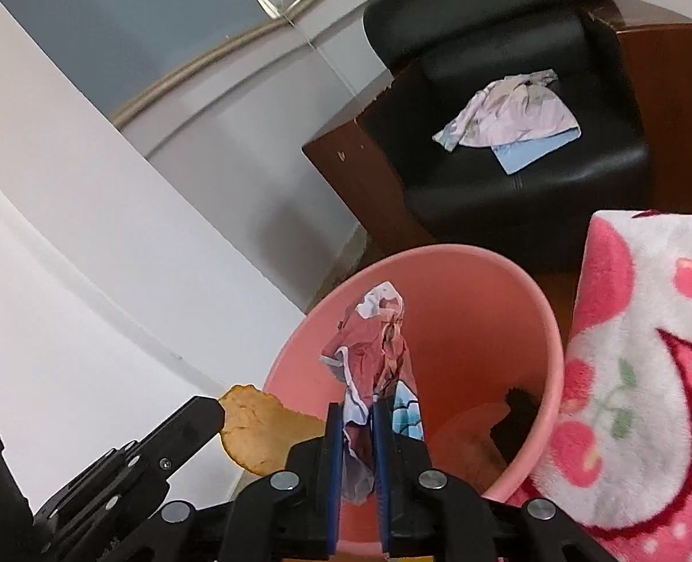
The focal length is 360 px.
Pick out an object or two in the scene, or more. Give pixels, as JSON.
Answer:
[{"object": "pink dotted blanket", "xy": [672, 402]}]

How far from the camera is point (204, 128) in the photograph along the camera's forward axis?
1.00m

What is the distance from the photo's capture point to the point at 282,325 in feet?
3.07

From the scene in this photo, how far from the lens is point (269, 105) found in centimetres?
117.2

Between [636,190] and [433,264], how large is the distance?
1.693 feet

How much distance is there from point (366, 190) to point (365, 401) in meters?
0.78

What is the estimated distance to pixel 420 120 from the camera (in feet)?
2.87

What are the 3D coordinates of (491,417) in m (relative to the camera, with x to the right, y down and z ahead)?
(0.159, 0.146, 0.344)

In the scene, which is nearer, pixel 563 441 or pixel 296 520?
pixel 296 520

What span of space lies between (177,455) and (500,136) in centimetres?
75.1

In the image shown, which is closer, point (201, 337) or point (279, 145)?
point (201, 337)

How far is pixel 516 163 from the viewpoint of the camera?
23.57 inches

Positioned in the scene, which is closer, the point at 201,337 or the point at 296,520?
the point at 296,520

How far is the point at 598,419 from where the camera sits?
136 mm

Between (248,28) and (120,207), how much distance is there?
950 millimetres

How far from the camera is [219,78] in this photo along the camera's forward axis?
1.00m

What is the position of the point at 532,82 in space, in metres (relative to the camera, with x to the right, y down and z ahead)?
(0.467, -0.528, 0.717)

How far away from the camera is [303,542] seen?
0.199 feet
